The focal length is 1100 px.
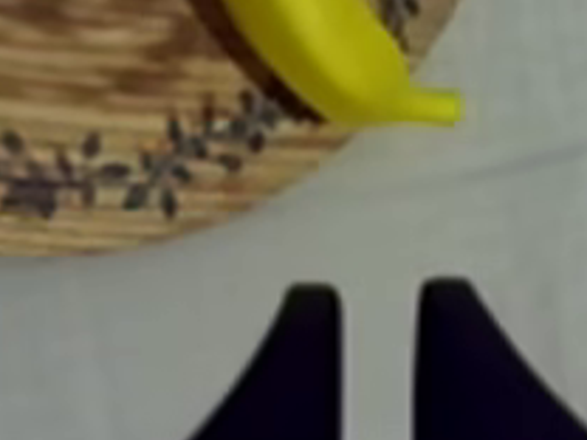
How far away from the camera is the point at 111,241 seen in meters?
0.326

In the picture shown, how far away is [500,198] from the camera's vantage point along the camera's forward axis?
1.337 ft

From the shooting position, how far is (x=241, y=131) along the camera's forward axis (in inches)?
13.59

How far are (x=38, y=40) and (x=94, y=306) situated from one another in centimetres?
8.3

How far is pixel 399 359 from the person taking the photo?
0.385 metres

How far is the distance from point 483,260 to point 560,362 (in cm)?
5.9

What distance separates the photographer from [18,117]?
318mm

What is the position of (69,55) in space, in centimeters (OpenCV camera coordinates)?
(-6.8, -4.9, 32.6)

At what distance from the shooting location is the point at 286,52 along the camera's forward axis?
1.071ft

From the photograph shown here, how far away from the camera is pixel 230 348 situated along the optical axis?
0.359m

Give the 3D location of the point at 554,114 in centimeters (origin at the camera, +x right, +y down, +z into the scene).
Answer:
(10.2, -4.1, 41.8)

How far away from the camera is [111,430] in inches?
13.39

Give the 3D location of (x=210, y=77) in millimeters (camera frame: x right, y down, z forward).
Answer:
(-26, -45, 342)

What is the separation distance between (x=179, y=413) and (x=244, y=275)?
5.0 cm

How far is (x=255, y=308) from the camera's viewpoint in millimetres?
362

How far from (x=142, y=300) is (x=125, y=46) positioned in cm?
8.0
